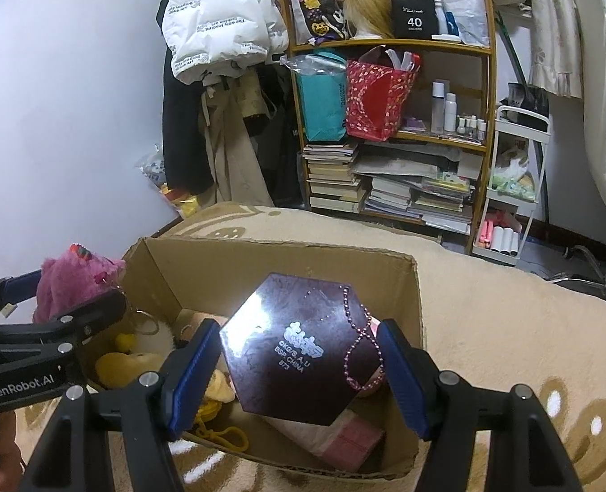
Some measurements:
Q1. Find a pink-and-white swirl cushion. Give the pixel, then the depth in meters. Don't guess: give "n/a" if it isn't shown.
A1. n/a

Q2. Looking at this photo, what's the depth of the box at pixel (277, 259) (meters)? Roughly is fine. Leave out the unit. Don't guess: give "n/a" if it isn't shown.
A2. 0.21

